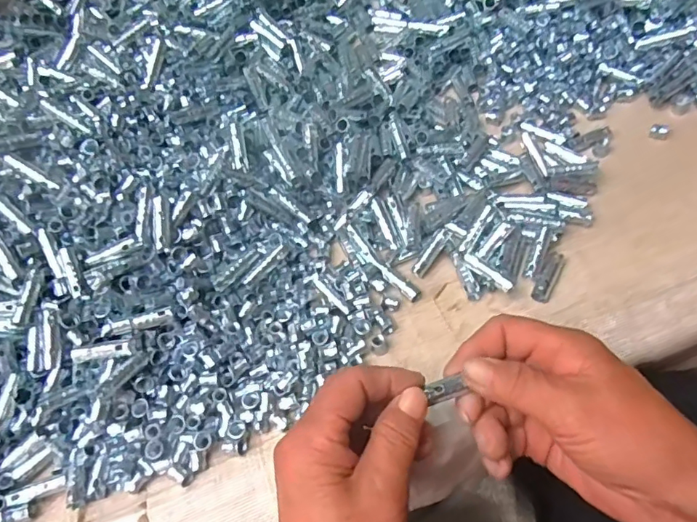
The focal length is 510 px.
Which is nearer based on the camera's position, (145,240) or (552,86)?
(145,240)

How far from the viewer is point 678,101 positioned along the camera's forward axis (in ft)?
1.42

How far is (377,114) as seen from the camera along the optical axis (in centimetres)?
44.4

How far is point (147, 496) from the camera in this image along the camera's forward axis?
0.32 meters

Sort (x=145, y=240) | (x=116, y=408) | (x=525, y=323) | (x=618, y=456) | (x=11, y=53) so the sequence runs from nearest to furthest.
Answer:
(x=618, y=456)
(x=525, y=323)
(x=116, y=408)
(x=145, y=240)
(x=11, y=53)

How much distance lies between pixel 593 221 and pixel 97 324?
1.199ft

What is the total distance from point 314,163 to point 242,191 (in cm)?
6.1

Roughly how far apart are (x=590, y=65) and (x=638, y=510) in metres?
0.37

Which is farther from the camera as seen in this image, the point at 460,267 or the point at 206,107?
the point at 206,107

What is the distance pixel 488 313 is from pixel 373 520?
0.586 feet

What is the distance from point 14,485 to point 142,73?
0.33m

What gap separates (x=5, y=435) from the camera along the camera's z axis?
1.096 feet

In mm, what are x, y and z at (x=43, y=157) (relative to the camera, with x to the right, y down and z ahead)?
(-232, -79, 393)

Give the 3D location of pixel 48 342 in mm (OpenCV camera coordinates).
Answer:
(-198, 54, 339)

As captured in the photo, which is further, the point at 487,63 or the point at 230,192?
the point at 487,63

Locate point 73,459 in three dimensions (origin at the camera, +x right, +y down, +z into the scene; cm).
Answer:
(-17.5, 12.6, 32.5)

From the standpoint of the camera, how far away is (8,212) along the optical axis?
1.188 ft

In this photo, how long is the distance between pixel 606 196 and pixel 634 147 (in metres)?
0.06

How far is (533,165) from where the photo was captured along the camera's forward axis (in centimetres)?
40.2

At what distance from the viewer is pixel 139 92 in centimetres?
44.5

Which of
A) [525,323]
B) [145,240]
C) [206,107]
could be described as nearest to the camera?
[525,323]

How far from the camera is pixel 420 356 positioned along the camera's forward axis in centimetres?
34.5

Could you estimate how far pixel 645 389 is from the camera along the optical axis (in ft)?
0.79
